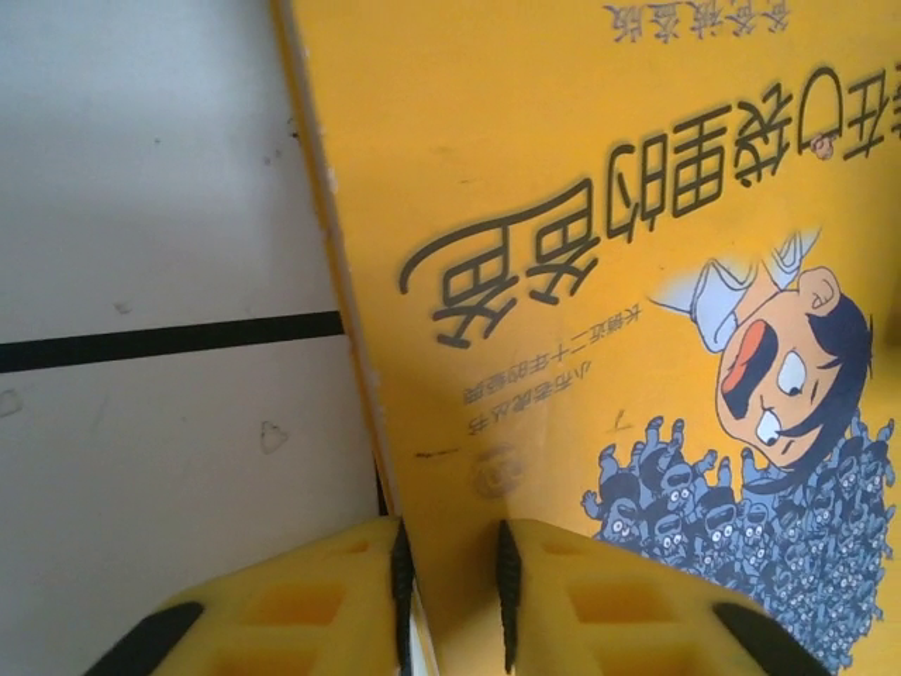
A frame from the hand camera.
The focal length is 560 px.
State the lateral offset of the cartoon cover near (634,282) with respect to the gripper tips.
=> 1.1 inches right
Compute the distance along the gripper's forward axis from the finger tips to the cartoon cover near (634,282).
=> 0.7 inches
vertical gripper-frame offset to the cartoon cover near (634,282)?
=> 1.6 inches up
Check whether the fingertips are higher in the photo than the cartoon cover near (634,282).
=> no
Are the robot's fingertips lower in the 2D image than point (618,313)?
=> yes
